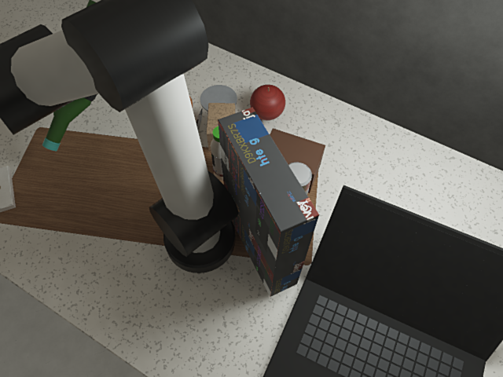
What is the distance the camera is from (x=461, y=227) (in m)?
0.876

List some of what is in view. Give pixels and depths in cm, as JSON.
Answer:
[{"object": "coaster", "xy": [218, 96], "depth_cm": 104.4}]

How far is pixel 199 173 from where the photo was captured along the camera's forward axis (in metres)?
0.625

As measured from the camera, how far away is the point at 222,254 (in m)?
0.805

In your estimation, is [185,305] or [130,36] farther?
[185,305]

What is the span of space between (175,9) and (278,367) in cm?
57.9

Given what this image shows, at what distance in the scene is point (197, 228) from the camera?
701mm

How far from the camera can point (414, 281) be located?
0.726m

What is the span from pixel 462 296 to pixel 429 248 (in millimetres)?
100

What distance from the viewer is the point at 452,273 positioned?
0.696 meters

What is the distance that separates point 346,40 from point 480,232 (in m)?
0.564

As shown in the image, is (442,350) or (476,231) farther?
(476,231)

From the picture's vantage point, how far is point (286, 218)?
0.558m

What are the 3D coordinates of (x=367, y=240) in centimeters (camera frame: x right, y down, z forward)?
(19.6, 8.9, 72.9)

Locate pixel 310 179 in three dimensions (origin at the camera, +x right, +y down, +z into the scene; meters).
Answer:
(0.106, -0.016, 0.776)

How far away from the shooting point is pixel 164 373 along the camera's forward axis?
732 millimetres

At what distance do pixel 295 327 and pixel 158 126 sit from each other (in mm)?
444

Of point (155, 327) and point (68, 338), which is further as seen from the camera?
point (68, 338)
